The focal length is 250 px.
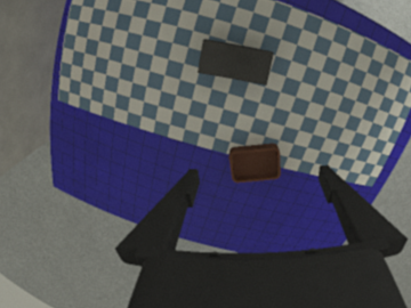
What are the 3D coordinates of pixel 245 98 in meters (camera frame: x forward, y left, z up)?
(0.399, -0.067, 0.092)

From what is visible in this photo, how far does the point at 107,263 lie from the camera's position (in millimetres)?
2047

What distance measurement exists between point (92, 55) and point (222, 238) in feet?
1.553

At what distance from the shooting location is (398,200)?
54.51 inches

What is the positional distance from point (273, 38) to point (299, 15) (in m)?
0.058

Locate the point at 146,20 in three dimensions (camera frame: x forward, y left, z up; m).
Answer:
(0.360, 0.106, 0.213)

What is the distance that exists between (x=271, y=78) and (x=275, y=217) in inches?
11.85

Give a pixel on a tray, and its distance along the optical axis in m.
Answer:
(255,162), 0.450 m

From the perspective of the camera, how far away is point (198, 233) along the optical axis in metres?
0.561

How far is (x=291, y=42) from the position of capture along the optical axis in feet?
1.132

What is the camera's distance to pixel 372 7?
2.837 feet

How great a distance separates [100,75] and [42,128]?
0.423 m

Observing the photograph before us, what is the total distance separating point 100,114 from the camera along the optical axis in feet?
1.480

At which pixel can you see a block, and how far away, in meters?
(235,62), 0.344 meters

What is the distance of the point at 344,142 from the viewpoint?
16.22 inches

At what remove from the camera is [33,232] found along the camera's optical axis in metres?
2.085
